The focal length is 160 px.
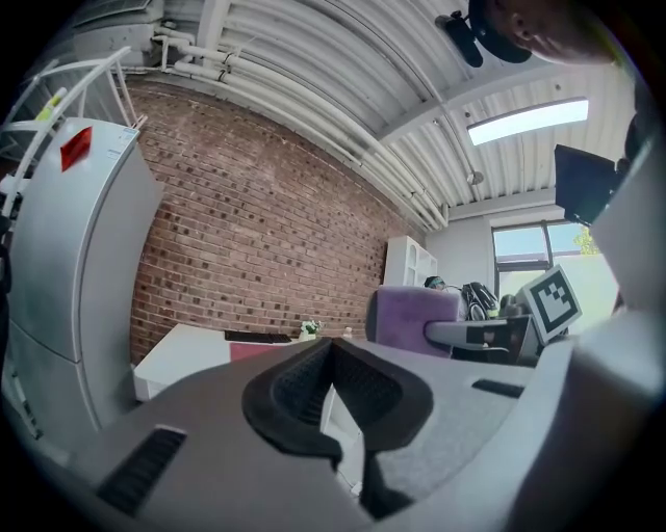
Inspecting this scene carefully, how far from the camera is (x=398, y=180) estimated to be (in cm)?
168.6

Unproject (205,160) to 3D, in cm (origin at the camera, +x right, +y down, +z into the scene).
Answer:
(-89.7, -74.4, 81.3)

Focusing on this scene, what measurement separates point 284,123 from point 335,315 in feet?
6.270

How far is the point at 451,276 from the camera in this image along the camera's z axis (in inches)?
90.54

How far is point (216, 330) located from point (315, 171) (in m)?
1.547

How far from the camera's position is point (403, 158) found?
5.473ft

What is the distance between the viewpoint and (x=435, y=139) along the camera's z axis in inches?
51.89

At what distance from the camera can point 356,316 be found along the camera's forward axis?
160.3cm

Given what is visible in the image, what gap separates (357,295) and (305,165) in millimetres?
1386

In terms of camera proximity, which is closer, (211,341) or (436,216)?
(211,341)

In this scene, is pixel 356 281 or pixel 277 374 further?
pixel 356 281

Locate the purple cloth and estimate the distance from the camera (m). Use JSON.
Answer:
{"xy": [414, 315], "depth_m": 0.198}

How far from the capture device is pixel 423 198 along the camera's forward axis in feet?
6.108

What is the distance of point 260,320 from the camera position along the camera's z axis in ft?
3.431

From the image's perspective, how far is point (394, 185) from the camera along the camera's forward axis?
5.798 feet

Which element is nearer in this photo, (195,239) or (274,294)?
(195,239)

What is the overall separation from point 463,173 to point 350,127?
70.09 inches

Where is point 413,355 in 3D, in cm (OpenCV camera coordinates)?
(4.6, 5.1, 7.5)
